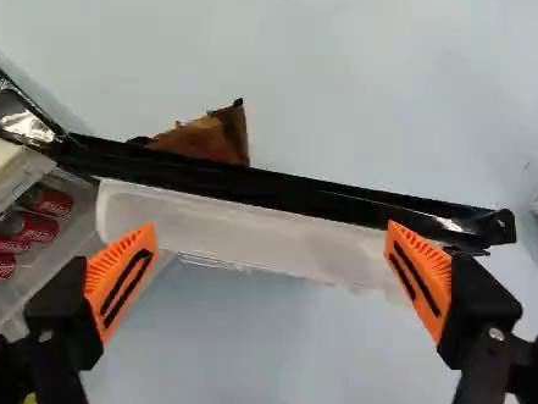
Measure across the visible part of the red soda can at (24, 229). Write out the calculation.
Real size ~ 6.1 cm
Endpoints: (23, 241), (27, 211)
Size in pixels = sqrt((27 - 23)**2 + (241 - 211)**2) = 30 px
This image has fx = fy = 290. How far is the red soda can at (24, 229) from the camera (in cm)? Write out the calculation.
Depth = focal length * real size / size in pixels = 290 * 6.1 / 30 = 59.0 cm
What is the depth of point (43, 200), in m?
0.59
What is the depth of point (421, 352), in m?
0.95
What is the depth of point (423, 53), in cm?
137.8
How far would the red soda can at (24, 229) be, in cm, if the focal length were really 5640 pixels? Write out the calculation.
Depth = focal length * real size / size in pixels = 5640 * 6.1 / 30 = 1146.8 cm
